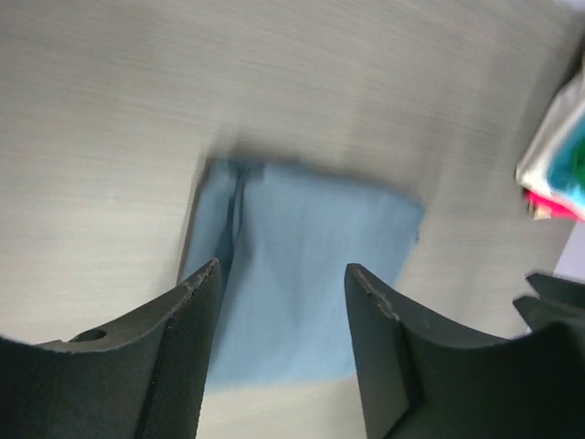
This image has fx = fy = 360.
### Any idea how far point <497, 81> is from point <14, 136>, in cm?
I get 45.4 centimeters.

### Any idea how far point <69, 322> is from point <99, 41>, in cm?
I get 20.0 centimeters.

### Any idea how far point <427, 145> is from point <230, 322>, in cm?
I get 27.0 centimeters.

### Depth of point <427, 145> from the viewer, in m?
Around 0.383 meters.

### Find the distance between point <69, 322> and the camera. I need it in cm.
Point <69, 322> sits about 26.9 centimeters away.

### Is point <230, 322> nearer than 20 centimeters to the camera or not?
No

